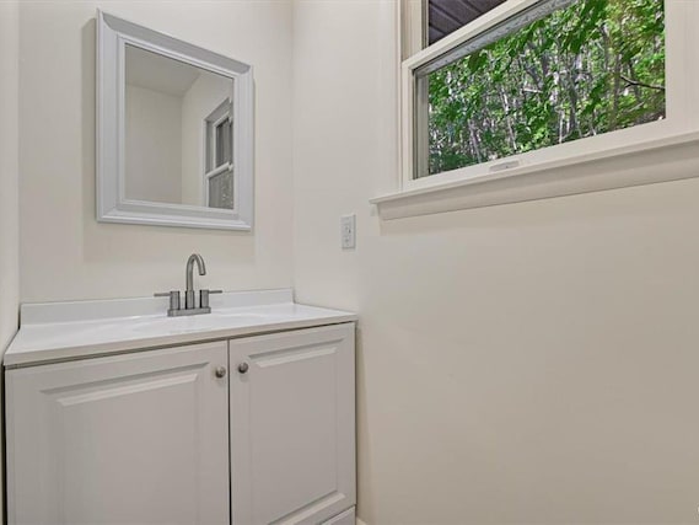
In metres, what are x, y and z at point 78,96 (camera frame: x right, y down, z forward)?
(-0.94, -0.57, 1.31)

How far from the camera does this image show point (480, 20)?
108 centimetres

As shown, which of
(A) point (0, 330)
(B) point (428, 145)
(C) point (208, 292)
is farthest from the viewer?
(C) point (208, 292)

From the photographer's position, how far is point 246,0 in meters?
1.68

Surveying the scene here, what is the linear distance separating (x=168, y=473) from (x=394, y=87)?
135 centimetres

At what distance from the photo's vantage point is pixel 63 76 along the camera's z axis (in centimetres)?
129

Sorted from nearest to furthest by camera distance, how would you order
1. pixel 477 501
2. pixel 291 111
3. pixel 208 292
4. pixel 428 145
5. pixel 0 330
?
pixel 0 330
pixel 477 501
pixel 428 145
pixel 208 292
pixel 291 111

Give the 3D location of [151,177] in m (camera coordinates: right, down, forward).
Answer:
(-0.76, -0.33, 1.46)

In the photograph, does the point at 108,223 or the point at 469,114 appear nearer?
the point at 469,114

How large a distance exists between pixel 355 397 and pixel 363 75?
47.5 inches

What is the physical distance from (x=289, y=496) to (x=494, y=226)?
1.05 meters

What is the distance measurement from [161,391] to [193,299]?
538 millimetres

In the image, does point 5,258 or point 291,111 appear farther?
point 291,111

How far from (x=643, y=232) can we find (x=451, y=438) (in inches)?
29.2

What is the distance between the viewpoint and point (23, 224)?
1218mm

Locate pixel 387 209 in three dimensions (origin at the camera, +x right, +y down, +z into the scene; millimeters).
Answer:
(131, -181, 1302)

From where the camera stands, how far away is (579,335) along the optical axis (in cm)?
85

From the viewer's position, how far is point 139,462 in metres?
0.96

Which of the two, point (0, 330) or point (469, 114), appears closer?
point (0, 330)

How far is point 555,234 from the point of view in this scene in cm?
88

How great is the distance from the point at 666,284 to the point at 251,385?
104 cm

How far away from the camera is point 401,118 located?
4.23ft

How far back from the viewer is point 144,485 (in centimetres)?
97
